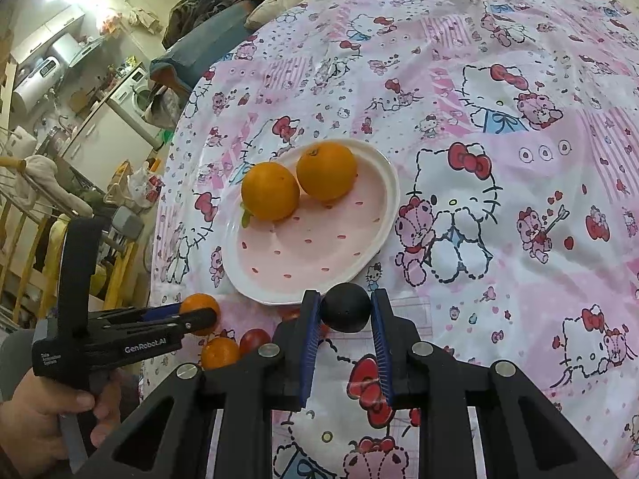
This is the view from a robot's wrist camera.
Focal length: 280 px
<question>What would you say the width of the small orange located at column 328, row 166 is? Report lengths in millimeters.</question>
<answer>about 61 millimeters</answer>
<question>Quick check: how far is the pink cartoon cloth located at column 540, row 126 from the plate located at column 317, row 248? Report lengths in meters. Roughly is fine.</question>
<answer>about 0.26 meters</answer>
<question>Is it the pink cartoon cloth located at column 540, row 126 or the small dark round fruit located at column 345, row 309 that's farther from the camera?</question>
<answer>the pink cartoon cloth</answer>
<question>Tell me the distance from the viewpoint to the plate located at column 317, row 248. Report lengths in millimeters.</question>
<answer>about 266 millimeters</answer>
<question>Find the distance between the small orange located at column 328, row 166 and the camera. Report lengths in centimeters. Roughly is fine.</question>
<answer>about 26 centimeters</answer>
